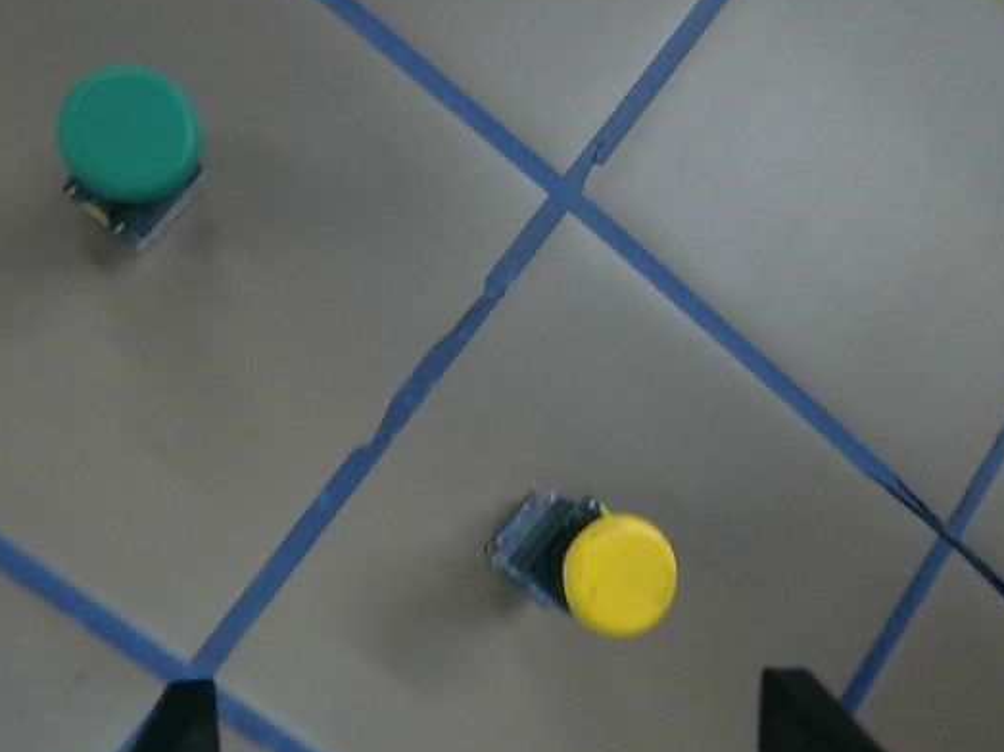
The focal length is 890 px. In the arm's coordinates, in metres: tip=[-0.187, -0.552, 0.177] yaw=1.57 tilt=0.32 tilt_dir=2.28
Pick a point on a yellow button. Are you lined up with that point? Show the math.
Yellow button: pixel (619, 568)
Where the gripper would land: (334, 574)
Error right in the picture ≈ 0.077 m
Error up in the picture ≈ 0.007 m
Picture right, in the arm's axes = (cos(yaw), sin(yaw)) = (cos(1.57), sin(1.57)) = (0.001, 1.000)
Picture up, in the arm's axes = (-sin(yaw), cos(yaw)) = (-1.000, 0.001)
Move = error right × picture right + error up × picture up = 0.077 × (0.001, 1.000) + 0.007 × (-1.000, 0.001) = (-0.007, 0.077) m
Target = tip + move = (-0.187, -0.552) + (-0.007, 0.077) = (-0.194, -0.475) m
Distance to move = √((-0.007)² + 0.077²) = 0.077 m
Lined up (within 0.02 m)? 0.077 ≥ 0.02, so no
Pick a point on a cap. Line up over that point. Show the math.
Cap: pixel (129, 127)
Where the gripper would land: (334, 574)
Error right in the picture ≈ -0.068 m
Error up in the picture ≈ 0.135 m
Picture right, in the arm's axes = (cos(yaw), sin(yaw)) = (cos(1.57), sin(1.57)) = (0.001, 1.000)
Picture up, in the arm's axes = (-sin(yaw), cos(yaw)) = (-1.000, 0.001)
Move = error right × picture right + error up × picture up = -0.068 × (0.001, 1.000) + 0.135 × (-1.000, 0.001) = (-0.135, -0.068) m
Target = tip + move = (-0.187, -0.552) + (-0.135, -0.068) = (-0.322, -0.620) m
Distance to move = √((-0.135)² + (-0.068)²) = 0.151 m
Lined up before moving (within 0.02 m)? 0.151 ≥ 0.02, so no
